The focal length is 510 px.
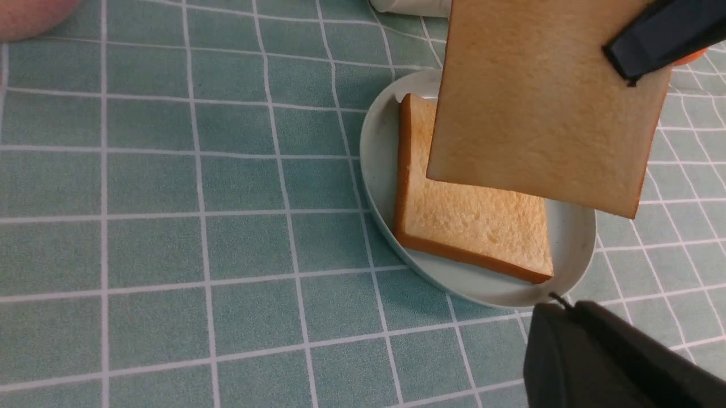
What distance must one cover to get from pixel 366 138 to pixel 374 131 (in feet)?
0.045

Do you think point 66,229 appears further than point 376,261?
No

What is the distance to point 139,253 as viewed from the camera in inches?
10.32

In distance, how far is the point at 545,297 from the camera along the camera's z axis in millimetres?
338

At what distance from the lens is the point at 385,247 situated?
12.69 inches

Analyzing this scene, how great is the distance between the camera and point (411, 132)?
0.350 m

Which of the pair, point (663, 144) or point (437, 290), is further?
point (663, 144)

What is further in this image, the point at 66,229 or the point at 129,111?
the point at 129,111

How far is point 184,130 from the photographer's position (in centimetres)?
30.2

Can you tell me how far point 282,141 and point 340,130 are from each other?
4.4 cm

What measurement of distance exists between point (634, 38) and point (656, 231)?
25.7 cm

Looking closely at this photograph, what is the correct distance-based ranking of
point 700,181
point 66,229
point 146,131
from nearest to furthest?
point 66,229, point 146,131, point 700,181

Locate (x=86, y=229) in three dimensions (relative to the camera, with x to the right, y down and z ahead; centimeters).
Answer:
(-14.0, 1.0, 25.7)

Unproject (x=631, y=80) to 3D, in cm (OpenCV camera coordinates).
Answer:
(12.8, -6.3, 24.9)

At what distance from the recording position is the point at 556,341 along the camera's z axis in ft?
0.320

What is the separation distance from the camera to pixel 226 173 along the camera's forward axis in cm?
30.1

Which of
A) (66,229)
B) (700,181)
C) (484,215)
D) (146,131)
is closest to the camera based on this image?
(66,229)

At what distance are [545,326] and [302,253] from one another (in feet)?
0.679

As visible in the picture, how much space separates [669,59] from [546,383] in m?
0.196

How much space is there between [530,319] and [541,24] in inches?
7.42

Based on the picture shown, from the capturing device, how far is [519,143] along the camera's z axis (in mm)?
265

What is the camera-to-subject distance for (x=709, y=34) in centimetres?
21.8

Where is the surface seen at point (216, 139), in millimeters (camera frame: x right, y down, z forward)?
(-90, -43, 308)
